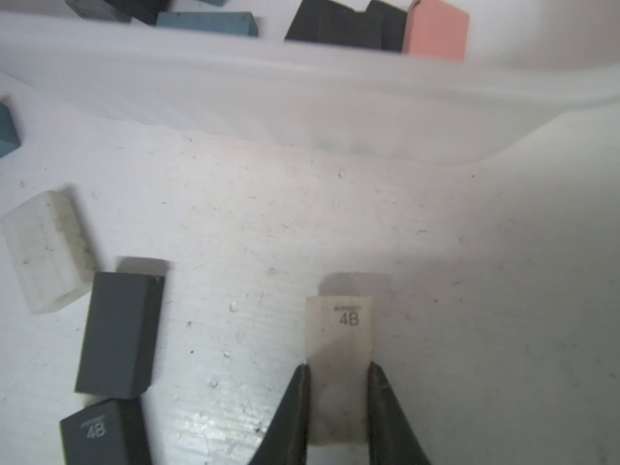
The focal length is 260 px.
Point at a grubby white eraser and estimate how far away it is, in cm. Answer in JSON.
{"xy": [338, 317], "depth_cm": 9.3}
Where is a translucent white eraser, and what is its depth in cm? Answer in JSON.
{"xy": [49, 250], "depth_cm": 11.0}
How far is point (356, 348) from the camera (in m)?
0.091
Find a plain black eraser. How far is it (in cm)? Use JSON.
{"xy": [119, 344], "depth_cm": 10.3}
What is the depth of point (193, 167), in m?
0.122
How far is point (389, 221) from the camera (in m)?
0.114
